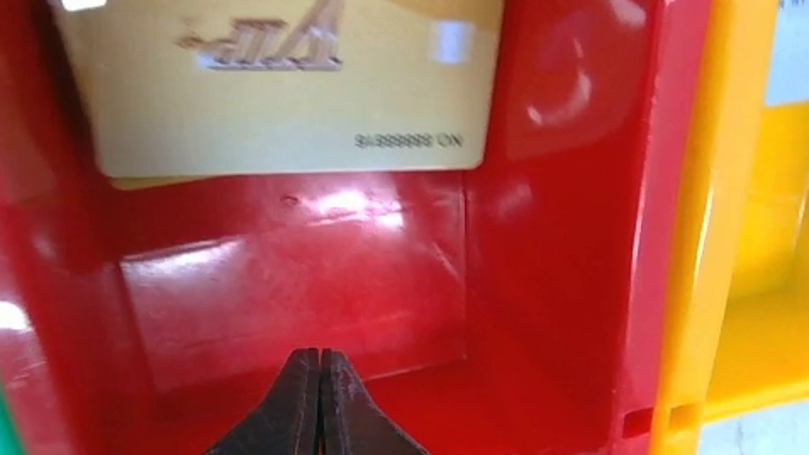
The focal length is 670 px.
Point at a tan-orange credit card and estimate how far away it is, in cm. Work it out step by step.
Location: (285, 21)
Opposite edges: (60, 26), (501, 12)
Size in pixels = sqrt((501 - 60)^2 + (26 - 12)^2) = 441 px
Actual size: about 8.9 cm
Depth = focal length * actual size / size in pixels = 670 * 8.9 / 441 = 13.5 cm
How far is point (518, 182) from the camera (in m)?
0.15
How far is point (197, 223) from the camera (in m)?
0.18
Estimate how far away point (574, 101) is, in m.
0.13
